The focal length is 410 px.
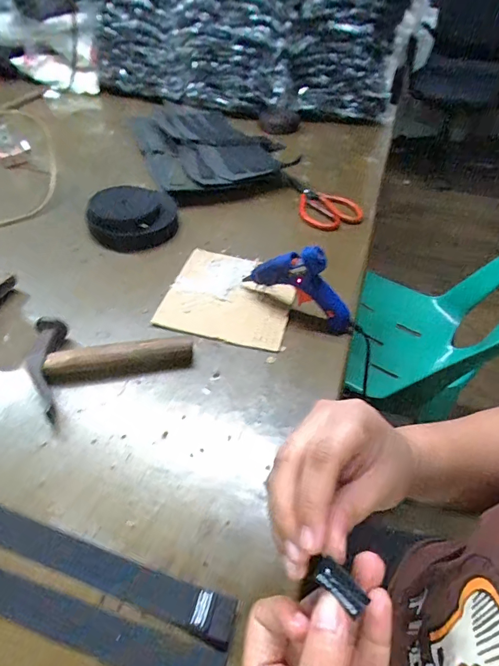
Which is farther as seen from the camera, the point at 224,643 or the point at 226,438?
the point at 226,438

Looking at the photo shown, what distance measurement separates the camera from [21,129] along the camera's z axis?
2.440 feet

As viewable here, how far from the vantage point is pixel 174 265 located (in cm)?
54.6

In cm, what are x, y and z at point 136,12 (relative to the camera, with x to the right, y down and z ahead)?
(-22.1, -62.4, 79.5)

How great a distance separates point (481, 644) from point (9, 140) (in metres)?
0.881

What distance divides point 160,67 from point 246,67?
0.671 ft

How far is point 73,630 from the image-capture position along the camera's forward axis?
283 millimetres

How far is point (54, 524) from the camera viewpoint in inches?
13.05

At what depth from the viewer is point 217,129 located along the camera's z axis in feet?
2.542

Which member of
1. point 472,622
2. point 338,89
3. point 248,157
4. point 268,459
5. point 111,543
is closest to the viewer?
point 472,622

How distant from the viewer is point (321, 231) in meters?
0.662

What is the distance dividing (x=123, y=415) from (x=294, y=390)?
0.177 metres

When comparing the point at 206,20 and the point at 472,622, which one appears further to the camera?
the point at 206,20

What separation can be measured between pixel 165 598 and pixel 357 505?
180 millimetres

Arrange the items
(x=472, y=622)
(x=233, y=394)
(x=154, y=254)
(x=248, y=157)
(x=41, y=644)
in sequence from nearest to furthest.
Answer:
(x=472, y=622) < (x=41, y=644) < (x=233, y=394) < (x=154, y=254) < (x=248, y=157)

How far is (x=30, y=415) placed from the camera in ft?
1.280

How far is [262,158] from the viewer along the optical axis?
2.372ft

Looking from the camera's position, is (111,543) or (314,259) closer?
(111,543)

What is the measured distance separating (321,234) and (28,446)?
1.667ft

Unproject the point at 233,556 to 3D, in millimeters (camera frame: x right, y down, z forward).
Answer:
(-13, 175, 319)

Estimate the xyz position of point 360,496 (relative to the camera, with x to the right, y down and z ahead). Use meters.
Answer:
(0.059, 0.086, 0.215)

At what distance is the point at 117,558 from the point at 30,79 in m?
1.076

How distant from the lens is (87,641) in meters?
0.280
